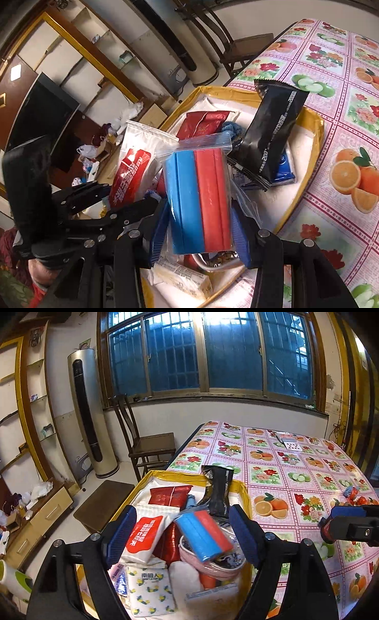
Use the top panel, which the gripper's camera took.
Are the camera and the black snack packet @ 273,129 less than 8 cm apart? No
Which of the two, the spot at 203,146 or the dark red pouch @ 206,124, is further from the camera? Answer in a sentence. My answer is the dark red pouch @ 206,124.
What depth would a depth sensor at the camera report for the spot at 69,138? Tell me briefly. Close to 153.5 cm.
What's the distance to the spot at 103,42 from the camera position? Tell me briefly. Looks like 131.0 cm.
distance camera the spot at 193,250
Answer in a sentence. The camera is 9.7 cm from the spot at 193,250.
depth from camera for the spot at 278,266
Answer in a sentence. The depth is 4.6 cm.
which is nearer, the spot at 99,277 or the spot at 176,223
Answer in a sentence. The nearer one is the spot at 99,277.
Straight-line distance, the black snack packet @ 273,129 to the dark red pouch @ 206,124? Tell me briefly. roughly 8.5 cm
